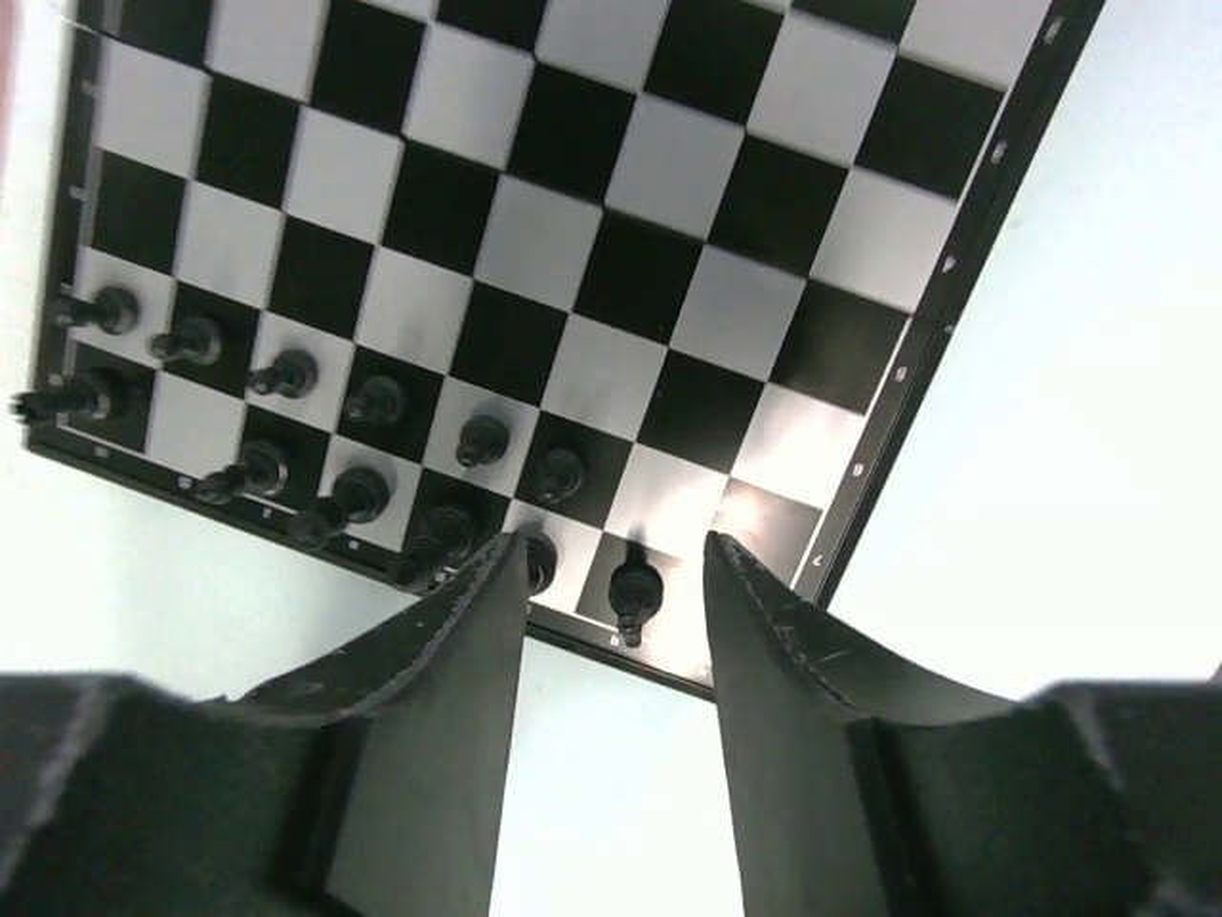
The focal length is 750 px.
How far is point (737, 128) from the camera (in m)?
0.206
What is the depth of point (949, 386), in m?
0.224
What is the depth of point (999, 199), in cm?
20.4
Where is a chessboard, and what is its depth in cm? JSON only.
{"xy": [417, 277], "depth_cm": 22.6}
